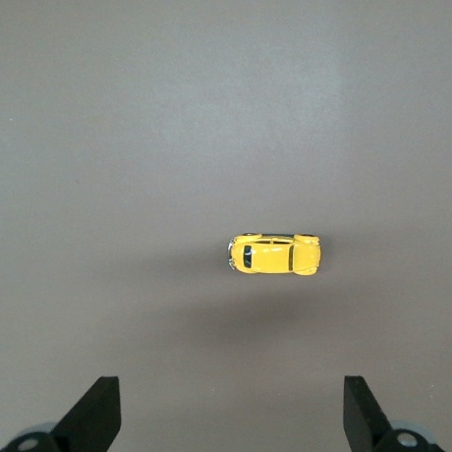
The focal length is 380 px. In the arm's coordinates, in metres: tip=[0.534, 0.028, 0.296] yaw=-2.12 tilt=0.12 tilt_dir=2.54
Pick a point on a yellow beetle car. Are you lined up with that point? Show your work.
Yellow beetle car: at (254, 253)
Spot straight below the gripper: (249, 244)
Gap right in the picture ≈ 0.006 m
Gap up in the picture ≈ -0.010 m
Picture right, in the arm's axes = (cos(yaw), sin(yaw)) = (cos(-2.12), sin(-2.12)) = (-0.522, -0.853)
Picture up, in the arm's axes = (-sin(yaw), cos(yaw)) = (0.853, -0.522)
Move = gap right * picture right + gap up * picture up = 0.006 * (-0.522, -0.853) + (-0.010) * (0.853, -0.522) = (-0.012, 0.000) m
Target = tip + move = (0.534, 0.028) + (-0.012, 0.000) = (0.522, 0.028) m
Length of the move = sqrt((-0.012)^2 + 0.000^2) = 0.012 m
Lined up (within 0.02 m)? 0.012 < 0.02, so yes
